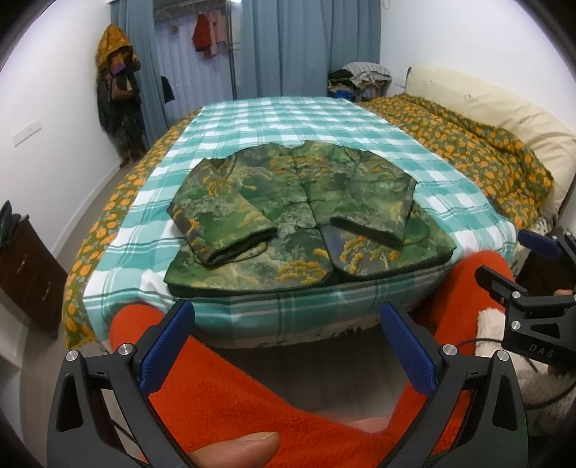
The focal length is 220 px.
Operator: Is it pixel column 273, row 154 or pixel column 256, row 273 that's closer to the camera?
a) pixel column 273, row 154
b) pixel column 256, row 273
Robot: b) pixel column 256, row 273
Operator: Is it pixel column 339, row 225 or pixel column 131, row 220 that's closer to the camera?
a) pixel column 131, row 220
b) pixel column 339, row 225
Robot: b) pixel column 339, row 225
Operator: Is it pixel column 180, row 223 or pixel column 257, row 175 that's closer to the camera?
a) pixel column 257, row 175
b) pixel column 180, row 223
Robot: b) pixel column 180, row 223
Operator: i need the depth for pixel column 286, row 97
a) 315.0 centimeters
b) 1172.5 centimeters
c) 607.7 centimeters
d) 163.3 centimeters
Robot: d) 163.3 centimeters
